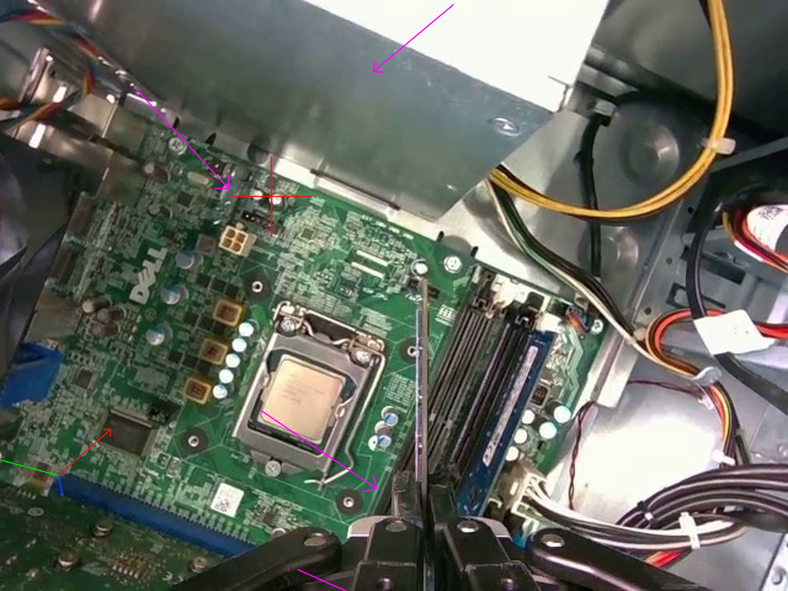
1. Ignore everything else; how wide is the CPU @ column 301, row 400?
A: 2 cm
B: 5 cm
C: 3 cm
C: 3 cm
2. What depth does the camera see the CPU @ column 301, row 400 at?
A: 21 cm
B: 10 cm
A: 21 cm
